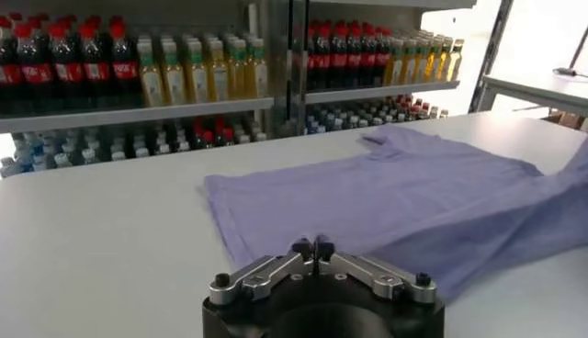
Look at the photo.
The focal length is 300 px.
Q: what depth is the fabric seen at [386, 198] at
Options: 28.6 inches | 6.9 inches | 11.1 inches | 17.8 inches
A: 17.8 inches
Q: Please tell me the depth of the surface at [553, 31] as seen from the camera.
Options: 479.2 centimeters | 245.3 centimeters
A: 245.3 centimeters
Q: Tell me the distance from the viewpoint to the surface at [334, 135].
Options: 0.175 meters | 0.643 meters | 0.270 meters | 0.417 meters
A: 0.643 meters
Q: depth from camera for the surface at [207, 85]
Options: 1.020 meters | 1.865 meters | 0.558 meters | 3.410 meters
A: 1.020 meters
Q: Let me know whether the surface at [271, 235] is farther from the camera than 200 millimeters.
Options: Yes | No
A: Yes
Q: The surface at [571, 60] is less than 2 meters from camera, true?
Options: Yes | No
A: No
